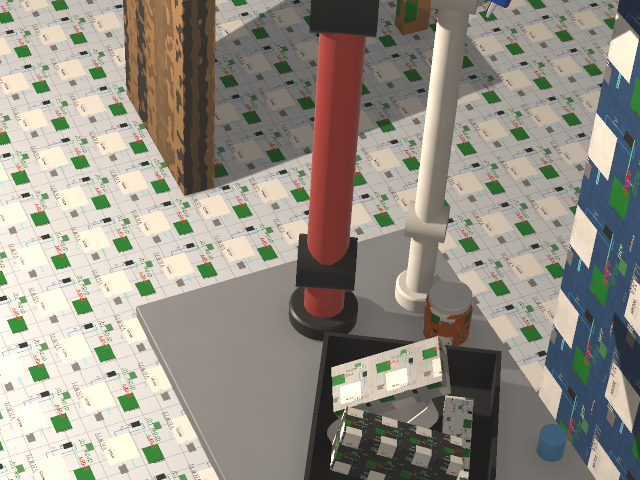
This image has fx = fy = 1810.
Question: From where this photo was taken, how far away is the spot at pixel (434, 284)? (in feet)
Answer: 10.2 feet.

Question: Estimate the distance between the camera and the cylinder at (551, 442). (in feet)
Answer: 9.7 feet.

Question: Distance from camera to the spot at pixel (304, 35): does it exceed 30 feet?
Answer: No.

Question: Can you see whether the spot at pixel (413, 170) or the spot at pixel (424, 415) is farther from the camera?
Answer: The spot at pixel (413, 170).

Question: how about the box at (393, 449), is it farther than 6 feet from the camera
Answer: Yes.

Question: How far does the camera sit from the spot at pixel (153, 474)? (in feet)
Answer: 12.6 feet.

